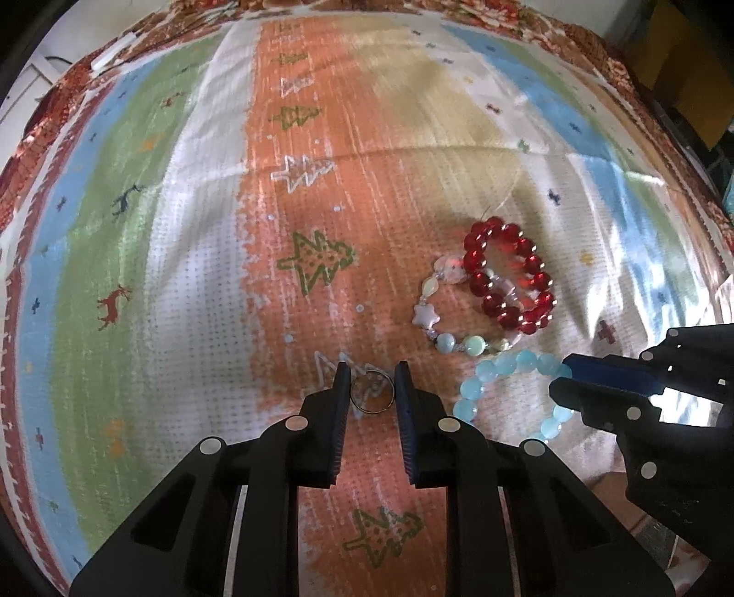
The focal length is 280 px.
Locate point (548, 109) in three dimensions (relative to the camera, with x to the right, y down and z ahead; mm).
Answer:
(224, -246, 240)

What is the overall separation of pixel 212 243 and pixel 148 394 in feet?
0.31

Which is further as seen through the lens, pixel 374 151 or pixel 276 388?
pixel 374 151

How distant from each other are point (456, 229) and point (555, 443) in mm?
146

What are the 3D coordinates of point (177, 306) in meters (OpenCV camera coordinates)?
(-0.106, 0.002, 0.128)

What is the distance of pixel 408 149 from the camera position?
18.0 cm

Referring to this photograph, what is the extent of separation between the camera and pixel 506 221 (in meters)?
0.17

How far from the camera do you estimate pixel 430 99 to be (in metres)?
0.20

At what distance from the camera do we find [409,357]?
136 millimetres

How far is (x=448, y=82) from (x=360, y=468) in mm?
338

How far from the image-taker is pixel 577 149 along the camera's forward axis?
0.21m

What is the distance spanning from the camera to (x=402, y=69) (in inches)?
8.78

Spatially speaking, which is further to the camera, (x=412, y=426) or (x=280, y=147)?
(x=280, y=147)

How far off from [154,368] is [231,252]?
7.9cm

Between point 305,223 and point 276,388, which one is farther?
point 305,223

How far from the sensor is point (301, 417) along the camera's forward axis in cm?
8.0

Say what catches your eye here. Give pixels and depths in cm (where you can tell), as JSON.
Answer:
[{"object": "striped woven cloth", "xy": [183, 229], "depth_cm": 14.3}, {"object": "thin round metal ring", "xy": [373, 395]}]

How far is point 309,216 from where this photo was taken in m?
0.16
